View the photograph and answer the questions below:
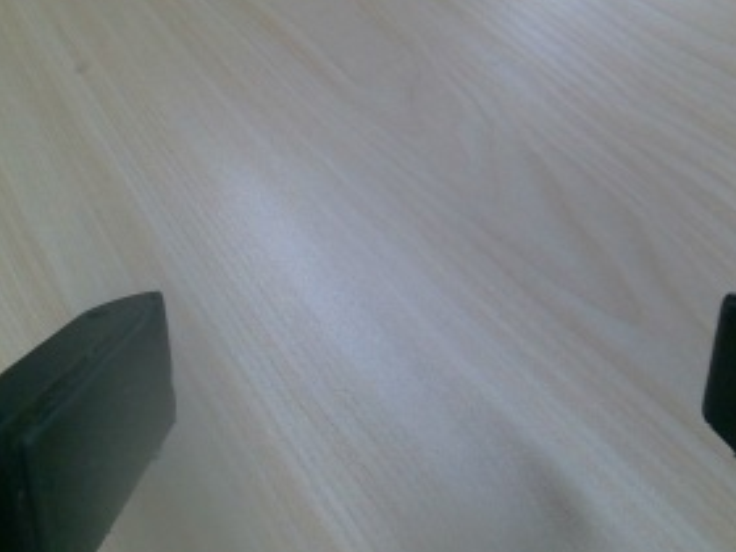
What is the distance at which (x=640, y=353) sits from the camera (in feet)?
0.518

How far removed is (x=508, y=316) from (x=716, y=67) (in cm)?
13.6

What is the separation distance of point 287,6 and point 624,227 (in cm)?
16.3

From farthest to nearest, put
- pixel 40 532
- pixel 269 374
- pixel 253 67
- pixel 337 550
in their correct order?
1. pixel 253 67
2. pixel 269 374
3. pixel 337 550
4. pixel 40 532

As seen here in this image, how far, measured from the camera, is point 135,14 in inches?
9.55

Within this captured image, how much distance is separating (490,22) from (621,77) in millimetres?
57

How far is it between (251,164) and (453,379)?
0.102 m

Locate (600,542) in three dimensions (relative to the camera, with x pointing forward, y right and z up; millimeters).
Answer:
(136, 56, -65)

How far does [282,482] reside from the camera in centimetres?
14.7

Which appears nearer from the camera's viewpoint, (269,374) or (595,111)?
(269,374)

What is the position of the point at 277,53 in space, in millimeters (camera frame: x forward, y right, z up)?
(226, -36, 88)

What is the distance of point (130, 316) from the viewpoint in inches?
3.24

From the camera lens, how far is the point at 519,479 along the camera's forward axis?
144mm

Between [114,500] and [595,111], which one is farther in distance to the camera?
[595,111]

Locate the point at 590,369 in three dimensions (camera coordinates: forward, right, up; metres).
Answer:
(0.157, 0.062, -0.026)

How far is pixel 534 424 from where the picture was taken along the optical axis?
150 millimetres

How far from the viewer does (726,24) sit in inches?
8.73

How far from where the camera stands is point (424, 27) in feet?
0.753

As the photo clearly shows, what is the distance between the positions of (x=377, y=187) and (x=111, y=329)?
125 millimetres

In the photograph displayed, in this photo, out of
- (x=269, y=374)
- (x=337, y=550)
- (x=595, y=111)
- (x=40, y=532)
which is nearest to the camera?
(x=40, y=532)

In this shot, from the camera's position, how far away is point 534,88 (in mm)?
210

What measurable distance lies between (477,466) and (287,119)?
13.5 cm
